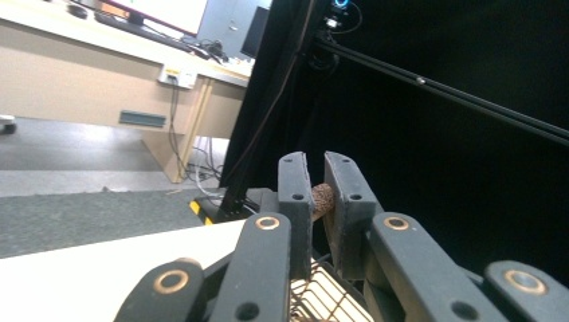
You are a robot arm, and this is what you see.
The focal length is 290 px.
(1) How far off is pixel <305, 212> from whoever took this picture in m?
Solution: Looks like 0.081 m.
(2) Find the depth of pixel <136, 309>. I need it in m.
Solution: Its depth is about 0.050 m.
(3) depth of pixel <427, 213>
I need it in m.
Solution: Roughly 1.112 m from the viewpoint.
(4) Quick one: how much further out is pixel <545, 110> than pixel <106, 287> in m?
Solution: by 0.536 m
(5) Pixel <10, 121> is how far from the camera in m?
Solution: The depth is 1.489 m.
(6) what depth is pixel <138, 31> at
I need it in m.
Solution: Approximately 1.404 m.
